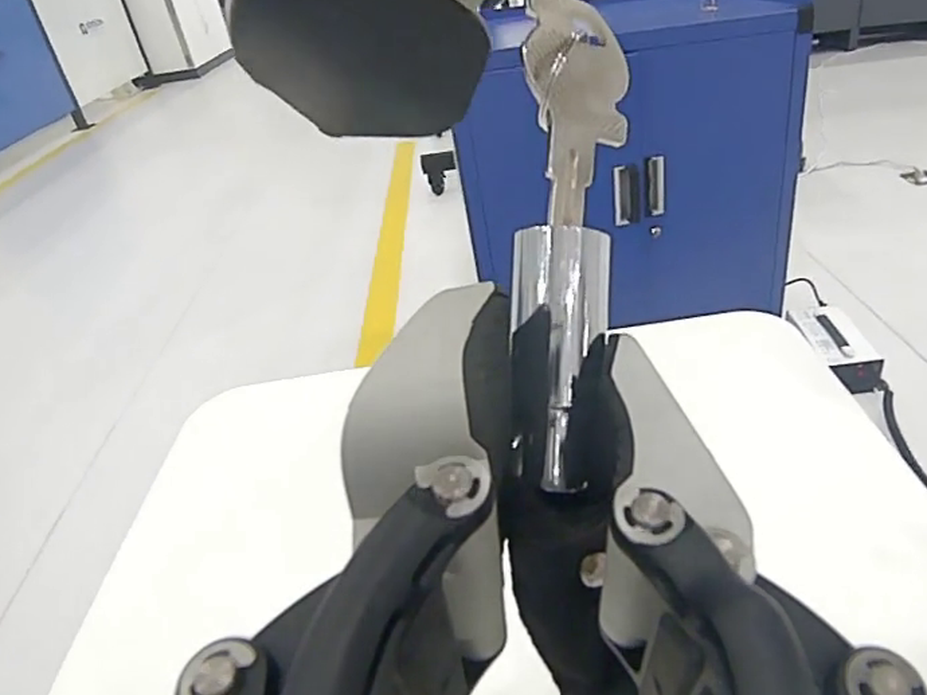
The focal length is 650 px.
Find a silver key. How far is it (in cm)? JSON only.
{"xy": [574, 58], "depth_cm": 12.5}
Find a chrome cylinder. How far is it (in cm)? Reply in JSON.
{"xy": [556, 261], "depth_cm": 12.0}
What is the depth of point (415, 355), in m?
0.107
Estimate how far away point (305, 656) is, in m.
0.070
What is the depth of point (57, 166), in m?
3.861
